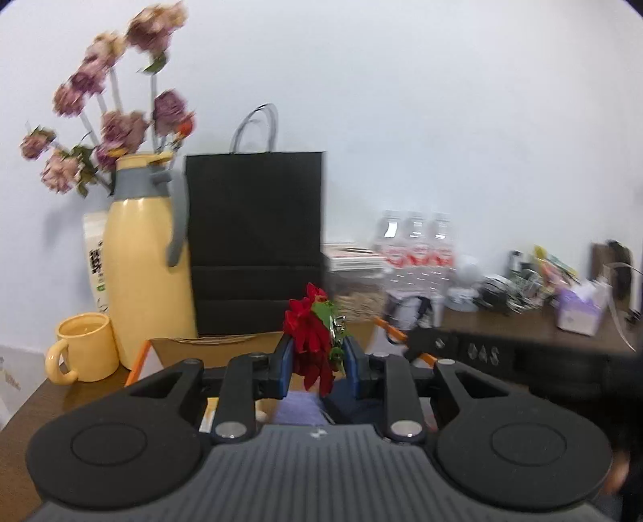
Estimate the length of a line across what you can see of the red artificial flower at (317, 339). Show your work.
Actual span ~ 1.7 cm
Edges: (293, 340), (332, 339)
Span in pixels = sqrt((332 - 293)**2 + (340 - 339)**2) = 39 px
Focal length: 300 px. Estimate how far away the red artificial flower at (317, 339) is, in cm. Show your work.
Distance from the camera = focal length * actual span / span in pixels = 300 * 1.7 / 39 = 13.1 cm
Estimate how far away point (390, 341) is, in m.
0.39
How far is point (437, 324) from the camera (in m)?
0.57
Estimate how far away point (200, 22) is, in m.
0.48
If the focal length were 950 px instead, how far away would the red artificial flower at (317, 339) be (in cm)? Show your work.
Distance from the camera = focal length * actual span / span in pixels = 950 * 1.7 / 39 = 41.4 cm
